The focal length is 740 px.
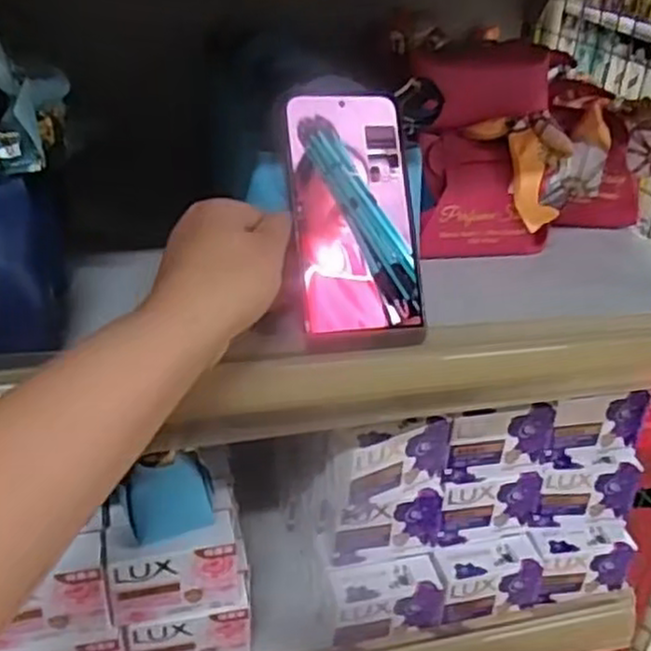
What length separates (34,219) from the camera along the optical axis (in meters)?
0.415

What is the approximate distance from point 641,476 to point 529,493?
109 millimetres

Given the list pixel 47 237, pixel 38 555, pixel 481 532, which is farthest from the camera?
pixel 481 532

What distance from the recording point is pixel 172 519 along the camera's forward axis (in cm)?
52.4

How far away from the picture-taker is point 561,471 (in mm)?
621

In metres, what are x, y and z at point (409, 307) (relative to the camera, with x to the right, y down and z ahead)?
(0.052, -0.011, 0.455)

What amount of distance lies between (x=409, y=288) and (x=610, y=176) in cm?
26.2

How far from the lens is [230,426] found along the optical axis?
0.499 meters

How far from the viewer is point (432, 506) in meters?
0.600

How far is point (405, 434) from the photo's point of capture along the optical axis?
1.783ft

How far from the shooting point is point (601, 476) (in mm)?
629

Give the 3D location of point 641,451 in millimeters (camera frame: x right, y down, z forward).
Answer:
(283, 113, 656)

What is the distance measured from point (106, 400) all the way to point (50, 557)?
0.064 metres

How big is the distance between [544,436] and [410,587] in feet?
0.534

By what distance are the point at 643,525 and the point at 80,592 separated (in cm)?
48.5

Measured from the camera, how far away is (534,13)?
76.4 cm

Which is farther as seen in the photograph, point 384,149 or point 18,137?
point 384,149

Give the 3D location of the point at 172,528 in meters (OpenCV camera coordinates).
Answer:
(-0.108, 0.143, 0.523)

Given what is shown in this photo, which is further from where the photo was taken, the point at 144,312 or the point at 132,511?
the point at 132,511

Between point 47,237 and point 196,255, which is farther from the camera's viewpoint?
point 47,237

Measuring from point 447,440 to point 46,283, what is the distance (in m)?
0.315

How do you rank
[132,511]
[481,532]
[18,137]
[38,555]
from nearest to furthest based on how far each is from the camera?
[38,555] < [18,137] < [132,511] < [481,532]

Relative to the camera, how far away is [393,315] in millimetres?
453
